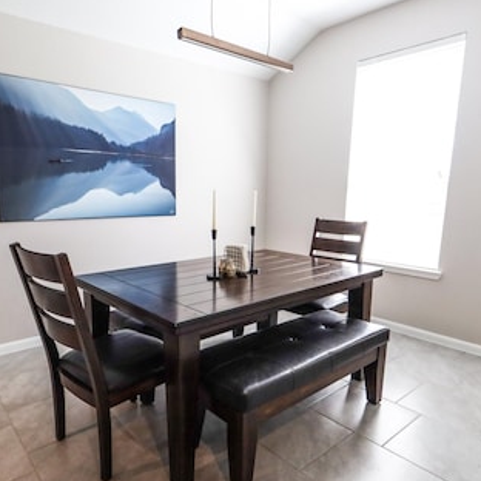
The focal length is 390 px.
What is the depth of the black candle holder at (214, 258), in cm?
202.1
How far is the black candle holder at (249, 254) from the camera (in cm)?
214.5
